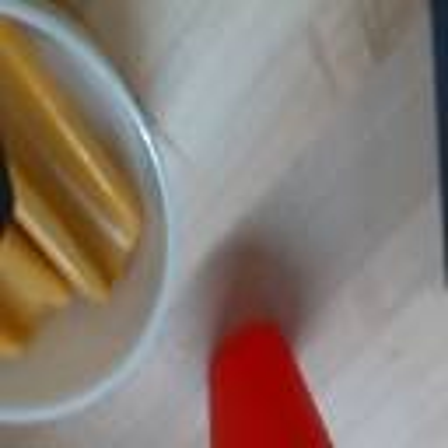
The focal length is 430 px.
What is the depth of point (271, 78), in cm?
19.5
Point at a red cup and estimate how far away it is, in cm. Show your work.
Position in the image: (271, 393)
Edge pixels: (211, 386), (306, 386)
Span in pixels = 306 - 211 = 95 px
Physical span ≈ 5.0 cm
Distance from the camera = focal length * physical span / span in pixels = 430 * 5.0 / 95 = 22.6 cm
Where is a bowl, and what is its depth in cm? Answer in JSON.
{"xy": [148, 211], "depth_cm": 18.2}
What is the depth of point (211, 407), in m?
0.232
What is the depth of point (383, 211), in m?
0.234
